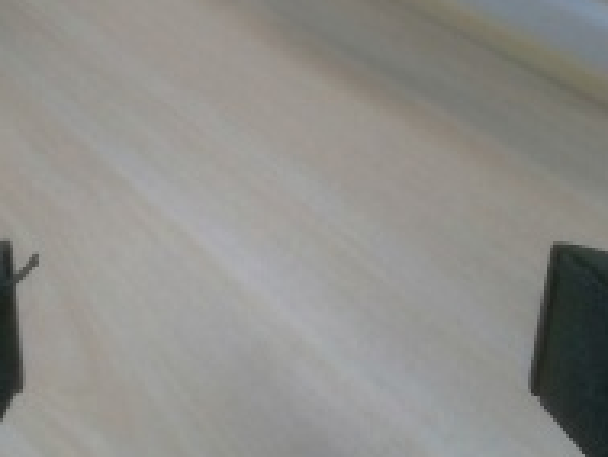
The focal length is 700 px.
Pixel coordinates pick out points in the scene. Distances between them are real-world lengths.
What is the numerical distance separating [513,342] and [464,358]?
0.48 inches

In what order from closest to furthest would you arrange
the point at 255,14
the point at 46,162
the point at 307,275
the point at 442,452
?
the point at 442,452
the point at 307,275
the point at 46,162
the point at 255,14

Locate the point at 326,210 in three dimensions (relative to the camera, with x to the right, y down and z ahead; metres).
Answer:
(0.006, -0.005, 0.195)

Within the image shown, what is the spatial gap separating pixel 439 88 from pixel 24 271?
13.4 centimetres

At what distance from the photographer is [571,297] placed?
0.317ft

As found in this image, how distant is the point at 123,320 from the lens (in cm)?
17.6

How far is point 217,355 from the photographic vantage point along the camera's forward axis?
0.170 metres

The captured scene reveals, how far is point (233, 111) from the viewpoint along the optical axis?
0.719 ft

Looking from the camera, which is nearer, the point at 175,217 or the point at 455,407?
the point at 455,407

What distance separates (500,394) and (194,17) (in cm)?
16.3

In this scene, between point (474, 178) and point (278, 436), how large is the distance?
3.55 inches

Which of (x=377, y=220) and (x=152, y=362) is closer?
(x=152, y=362)

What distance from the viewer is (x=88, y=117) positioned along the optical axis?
220 mm

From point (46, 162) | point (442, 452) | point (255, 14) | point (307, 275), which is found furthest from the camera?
point (255, 14)

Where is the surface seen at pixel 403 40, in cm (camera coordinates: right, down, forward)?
(3.2, -6.2, 23.5)

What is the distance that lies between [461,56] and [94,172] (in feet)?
0.395

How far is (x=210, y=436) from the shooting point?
15.9cm

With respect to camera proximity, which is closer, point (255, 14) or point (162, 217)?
point (162, 217)

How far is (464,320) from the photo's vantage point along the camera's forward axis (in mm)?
175

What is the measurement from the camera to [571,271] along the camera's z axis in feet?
0.317

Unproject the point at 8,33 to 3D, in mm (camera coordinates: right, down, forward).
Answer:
(-109, -72, 247)

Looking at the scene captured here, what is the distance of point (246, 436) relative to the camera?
15.9 centimetres

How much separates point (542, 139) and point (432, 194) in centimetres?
3.7
